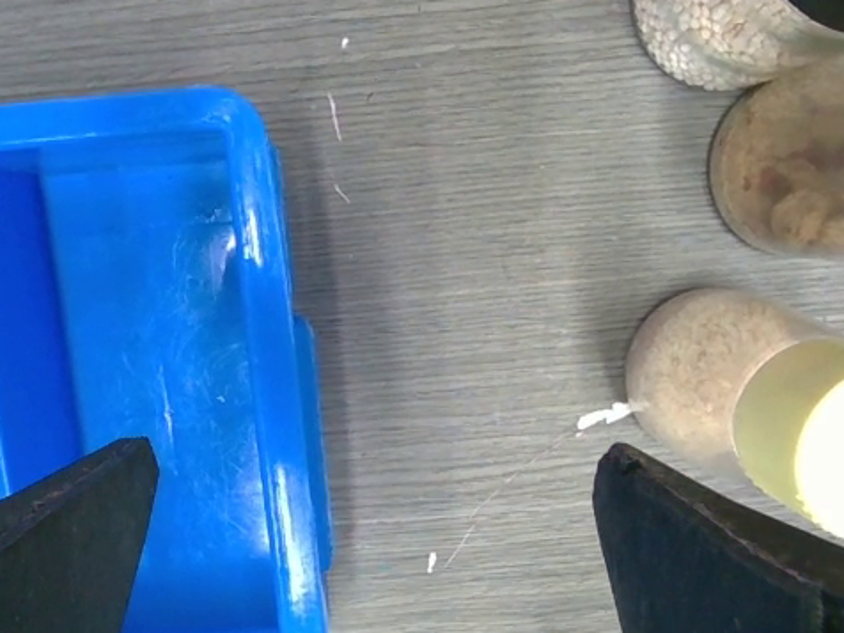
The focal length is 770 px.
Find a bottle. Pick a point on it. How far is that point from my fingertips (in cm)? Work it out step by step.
Where the fingertips would meet: pixel (366, 460), depth ≈ 14.9 cm
Bottle: pixel (837, 421), depth ≈ 18.1 cm
Ahead = object depth − fingertip depth = 18.1 − 14.9 = 3.2 cm
Right of the fingertips ≈ 11.1 cm
Down from the fingertips ≈ -0.5 cm
Straight-line distance = √(ahead² + right² + down²) = √(3.2² + 11.1² + (-0.5)²) = 11.6 cm
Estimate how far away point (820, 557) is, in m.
0.088
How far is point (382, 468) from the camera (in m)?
0.294
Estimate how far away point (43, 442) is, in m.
0.254
